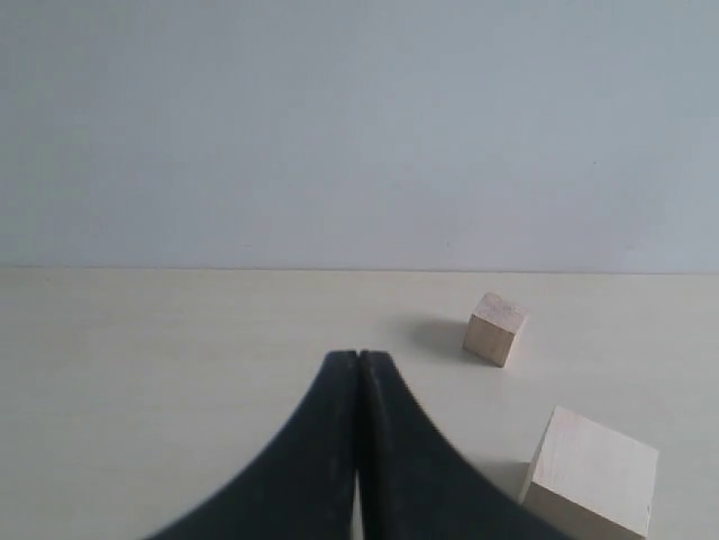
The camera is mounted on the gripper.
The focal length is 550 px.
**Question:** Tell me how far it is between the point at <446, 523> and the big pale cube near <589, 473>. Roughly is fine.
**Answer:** 41 centimetres

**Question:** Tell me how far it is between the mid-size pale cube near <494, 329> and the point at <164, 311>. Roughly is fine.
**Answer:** 36 centimetres

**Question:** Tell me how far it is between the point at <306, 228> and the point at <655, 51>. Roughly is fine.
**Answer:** 42 centimetres

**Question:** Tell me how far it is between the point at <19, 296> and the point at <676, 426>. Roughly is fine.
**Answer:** 70 centimetres

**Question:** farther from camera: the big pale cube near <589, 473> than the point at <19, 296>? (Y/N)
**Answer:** N

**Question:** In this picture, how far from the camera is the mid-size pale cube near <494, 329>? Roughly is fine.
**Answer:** 58 centimetres

